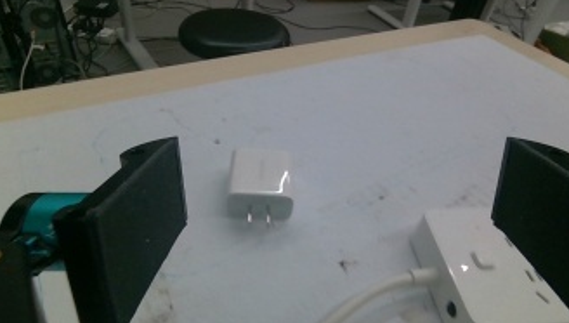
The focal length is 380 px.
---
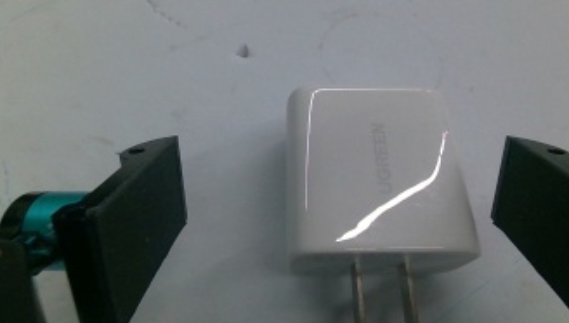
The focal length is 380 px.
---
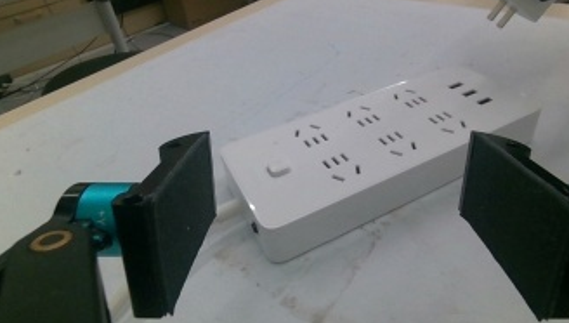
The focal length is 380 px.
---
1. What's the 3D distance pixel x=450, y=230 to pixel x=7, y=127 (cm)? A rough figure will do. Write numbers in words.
forty-one centimetres
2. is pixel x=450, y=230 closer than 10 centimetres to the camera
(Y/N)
N
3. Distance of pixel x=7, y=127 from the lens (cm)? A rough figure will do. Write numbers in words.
thirty-eight centimetres
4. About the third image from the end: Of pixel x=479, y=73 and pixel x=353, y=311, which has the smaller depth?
pixel x=353, y=311
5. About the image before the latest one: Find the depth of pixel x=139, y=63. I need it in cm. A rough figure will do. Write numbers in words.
fourteen centimetres
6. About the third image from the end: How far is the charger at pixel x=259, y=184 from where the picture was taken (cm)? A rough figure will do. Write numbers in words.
twenty-seven centimetres
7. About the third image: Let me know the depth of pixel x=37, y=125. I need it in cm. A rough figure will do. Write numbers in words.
thirty-seven centimetres
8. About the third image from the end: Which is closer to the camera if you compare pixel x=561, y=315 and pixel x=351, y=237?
pixel x=561, y=315
